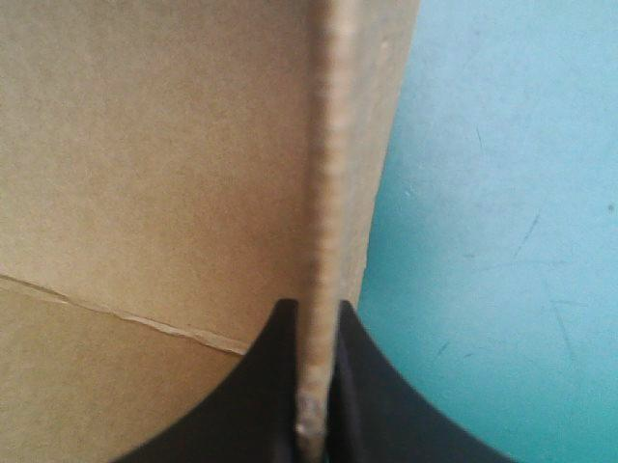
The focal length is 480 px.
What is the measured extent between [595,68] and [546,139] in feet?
0.14

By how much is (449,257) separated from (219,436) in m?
0.22

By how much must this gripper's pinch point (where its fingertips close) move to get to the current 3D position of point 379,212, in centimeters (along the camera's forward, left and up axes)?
(14.6, -3.9, 3.0)

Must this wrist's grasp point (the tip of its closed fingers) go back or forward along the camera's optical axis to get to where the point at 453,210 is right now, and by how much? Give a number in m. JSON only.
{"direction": "forward", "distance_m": 0.140}

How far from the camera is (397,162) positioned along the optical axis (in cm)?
26.7

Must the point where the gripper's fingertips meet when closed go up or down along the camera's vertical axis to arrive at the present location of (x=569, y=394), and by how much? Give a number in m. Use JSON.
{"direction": "down", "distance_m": 0.068}

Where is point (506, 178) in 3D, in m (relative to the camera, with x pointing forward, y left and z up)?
(0.258, -0.107, 0.016)

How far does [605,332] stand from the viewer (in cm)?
25.4

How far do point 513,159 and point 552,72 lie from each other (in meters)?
0.05

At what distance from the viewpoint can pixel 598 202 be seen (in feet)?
0.82

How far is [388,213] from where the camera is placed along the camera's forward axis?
268mm

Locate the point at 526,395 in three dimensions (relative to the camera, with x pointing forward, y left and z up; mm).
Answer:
(262, -119, -102)

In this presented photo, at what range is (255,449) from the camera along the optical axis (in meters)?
0.06

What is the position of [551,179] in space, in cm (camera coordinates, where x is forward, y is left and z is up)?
(25.5, -12.9, 1.5)

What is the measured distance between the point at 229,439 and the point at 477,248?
0.22 m

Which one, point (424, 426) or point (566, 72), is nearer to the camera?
point (424, 426)

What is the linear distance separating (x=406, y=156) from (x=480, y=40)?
0.07m

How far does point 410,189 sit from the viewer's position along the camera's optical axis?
0.27 m

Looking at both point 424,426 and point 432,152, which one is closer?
point 424,426

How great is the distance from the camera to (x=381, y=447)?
6.2cm

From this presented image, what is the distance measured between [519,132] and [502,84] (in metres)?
0.03

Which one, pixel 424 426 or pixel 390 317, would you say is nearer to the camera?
pixel 424 426

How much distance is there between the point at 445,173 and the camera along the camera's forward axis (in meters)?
0.26

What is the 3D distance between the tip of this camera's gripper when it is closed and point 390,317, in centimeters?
15.8

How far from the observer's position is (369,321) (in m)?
0.27
